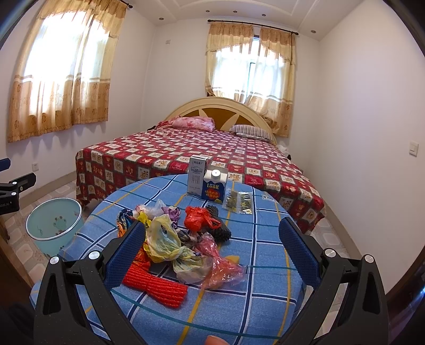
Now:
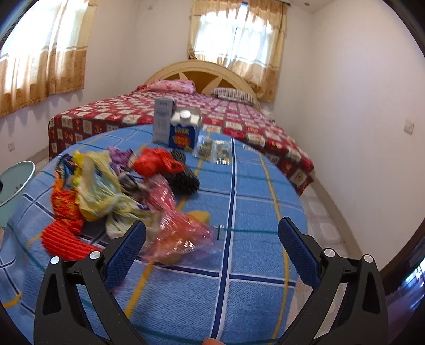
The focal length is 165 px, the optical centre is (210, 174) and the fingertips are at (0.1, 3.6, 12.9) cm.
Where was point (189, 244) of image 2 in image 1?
[229, 277]
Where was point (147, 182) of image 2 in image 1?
[194, 235]
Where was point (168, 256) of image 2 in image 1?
[215, 284]
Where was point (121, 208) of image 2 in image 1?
[184, 256]
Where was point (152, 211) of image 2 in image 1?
[202, 256]
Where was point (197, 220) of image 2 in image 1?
[233, 262]
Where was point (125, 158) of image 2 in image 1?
[176, 216]
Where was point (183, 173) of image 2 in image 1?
[220, 228]
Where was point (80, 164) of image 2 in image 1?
[144, 222]
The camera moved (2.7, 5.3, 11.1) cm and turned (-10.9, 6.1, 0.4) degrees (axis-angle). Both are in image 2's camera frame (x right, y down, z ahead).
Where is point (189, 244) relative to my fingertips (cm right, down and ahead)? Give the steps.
Match in image 1: (229, 277)
Lens distortion: too large to triangulate
Estimated depth ≈ 15.3 cm
Right of the camera ≈ -2.1 cm
Down from the camera ≈ 7.1 cm
Offset = (right, down, depth) − fingertips = (-2.1, 7.1, 15.3) − (0.1, 3.6, 12.9) = (-2.2, 3.5, 2.4) cm
Between the fingers? no
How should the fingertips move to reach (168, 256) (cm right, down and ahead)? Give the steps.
Match in image 1: (215, 284)
Lens distortion: too large to triangulate
Estimated depth ≈ 14.6 cm
Right of the camera ≈ -4.2 cm
Down from the camera ≈ 8.3 cm
Offset = (right, down, depth) − fingertips = (-4.2, 8.3, 14.6) − (0.1, 3.6, 12.9) = (-4.3, 4.7, 1.7) cm
Between the fingers? no
